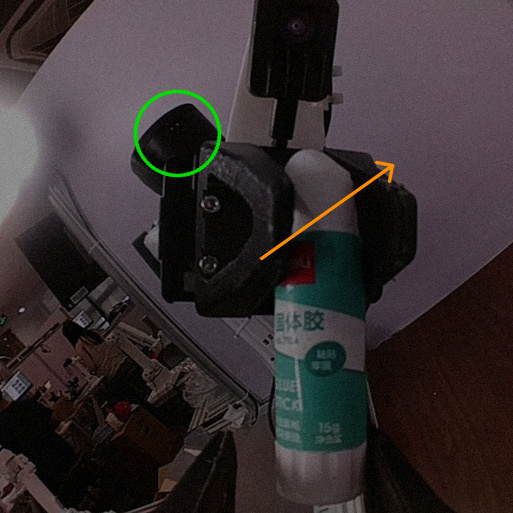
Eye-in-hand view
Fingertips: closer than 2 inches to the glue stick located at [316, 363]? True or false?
true

